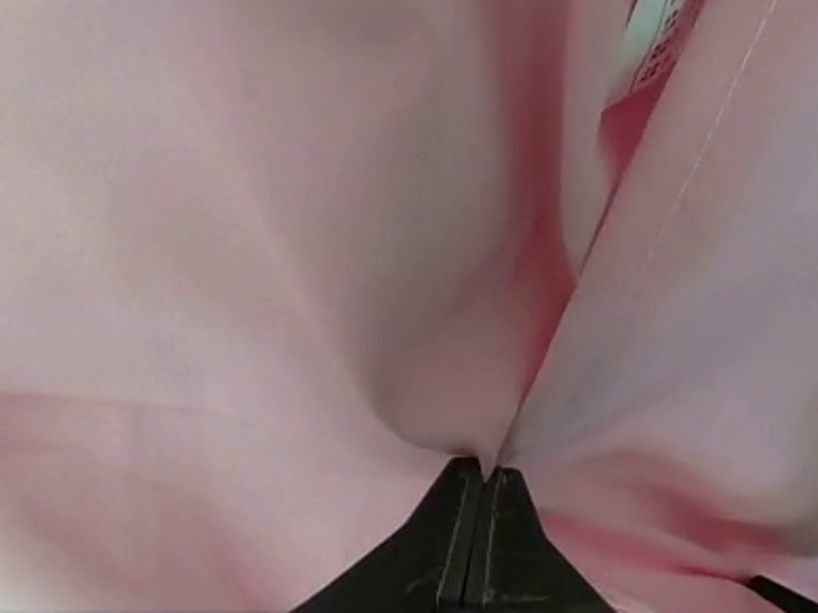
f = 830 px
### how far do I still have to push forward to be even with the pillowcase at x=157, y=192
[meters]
About 0.025 meters along the axis.

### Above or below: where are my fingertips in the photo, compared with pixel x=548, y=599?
The fingertips appear above pixel x=548, y=599 in the photo.

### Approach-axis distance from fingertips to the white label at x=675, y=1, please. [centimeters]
About 4.5 centimeters, forward only.

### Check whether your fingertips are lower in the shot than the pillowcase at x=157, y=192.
Yes.

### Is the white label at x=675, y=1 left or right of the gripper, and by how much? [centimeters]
Around 3.1 centimeters right.

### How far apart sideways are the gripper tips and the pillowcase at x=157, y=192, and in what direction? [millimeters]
It comes to 51 millimeters left.

